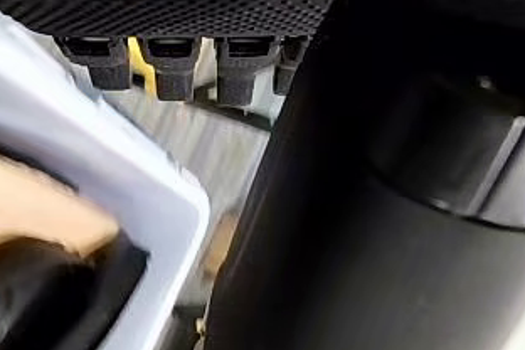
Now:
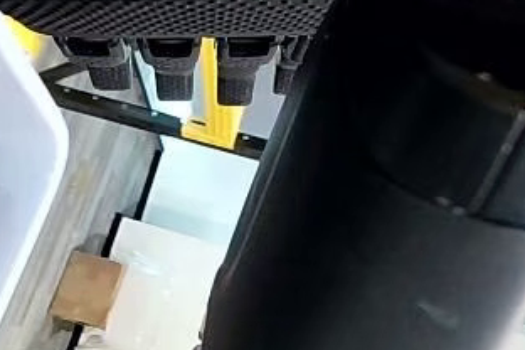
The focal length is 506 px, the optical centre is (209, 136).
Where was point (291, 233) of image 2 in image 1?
on the gripper
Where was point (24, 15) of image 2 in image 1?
on the gripper
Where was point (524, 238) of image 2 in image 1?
on the gripper
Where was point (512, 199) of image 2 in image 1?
on the gripper
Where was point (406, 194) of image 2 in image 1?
on the gripper
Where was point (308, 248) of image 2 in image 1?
on the gripper
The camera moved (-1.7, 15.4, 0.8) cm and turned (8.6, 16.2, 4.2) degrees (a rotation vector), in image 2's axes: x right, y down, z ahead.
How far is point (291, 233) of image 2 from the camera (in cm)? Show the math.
Same point in image 1: it moves with the camera, so can't triangulate
Estimated depth ≈ 6.5 cm
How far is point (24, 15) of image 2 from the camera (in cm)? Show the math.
Same point in image 1: it moves with the camera, so can't triangulate
Estimated depth ≈ 8.6 cm
